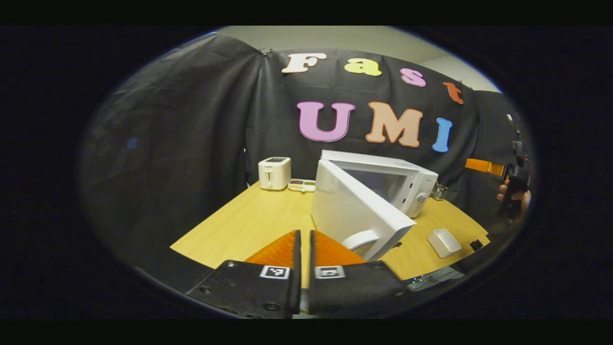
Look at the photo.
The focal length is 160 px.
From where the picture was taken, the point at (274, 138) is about 85.1 cm away.
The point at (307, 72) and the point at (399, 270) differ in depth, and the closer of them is the point at (399, 270).
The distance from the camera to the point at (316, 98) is 73.1 cm.
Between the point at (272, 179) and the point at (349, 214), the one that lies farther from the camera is the point at (272, 179).
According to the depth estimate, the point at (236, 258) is 26.7 cm from the camera.
